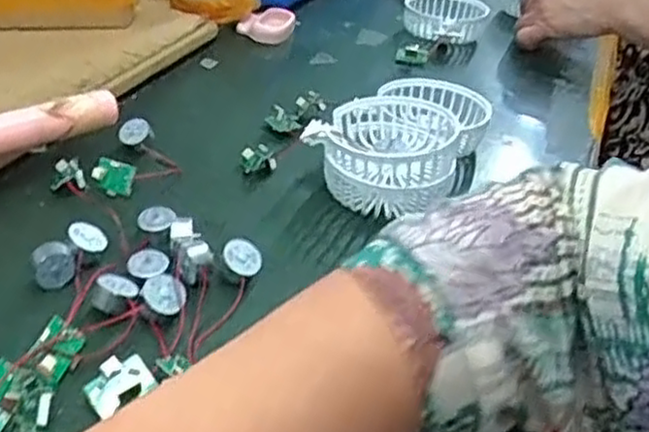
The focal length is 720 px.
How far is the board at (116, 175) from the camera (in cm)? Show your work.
Edge pixels: (90, 172), (133, 184)
Real size ≈ 3.1 cm
Apparent size = √((133 − 90)² + (184 − 172)²) = 45 px
Distance from the camera = focal length × real size / apparent size = 720 × 3.1 / 45 = 49.6 cm
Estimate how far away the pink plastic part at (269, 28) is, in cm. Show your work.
Edge pixels: (236, 25), (294, 28)
Real size ≈ 6.4 cm
Apparent size = √((294 − 236)² + (28 − 25)²) = 58 px
Distance from the camera = focal length × real size / apparent size = 720 × 6.4 / 58 = 79.4 cm
